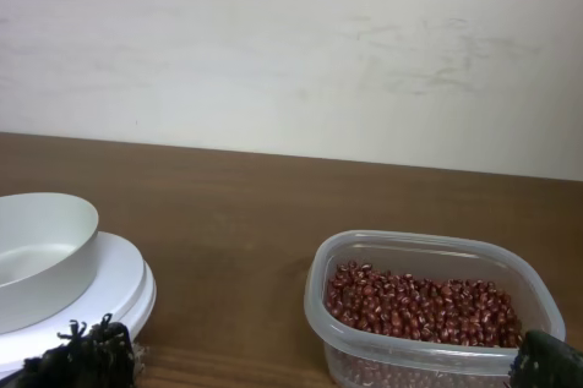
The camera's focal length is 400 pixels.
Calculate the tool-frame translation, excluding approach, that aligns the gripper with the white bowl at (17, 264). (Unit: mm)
left 242, down 101
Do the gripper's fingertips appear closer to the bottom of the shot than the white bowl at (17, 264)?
yes
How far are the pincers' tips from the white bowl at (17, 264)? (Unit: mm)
321
